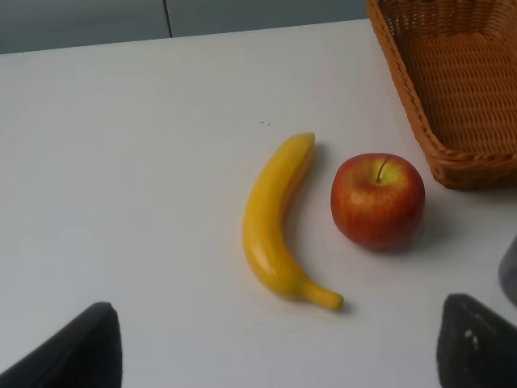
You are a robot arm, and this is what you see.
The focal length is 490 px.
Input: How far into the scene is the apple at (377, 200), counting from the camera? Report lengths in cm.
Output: 39.0cm.
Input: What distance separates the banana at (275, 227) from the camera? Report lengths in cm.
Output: 42.4cm.
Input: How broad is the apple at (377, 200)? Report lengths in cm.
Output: 7.6cm.
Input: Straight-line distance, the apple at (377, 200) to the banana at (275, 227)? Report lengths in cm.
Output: 9.1cm.
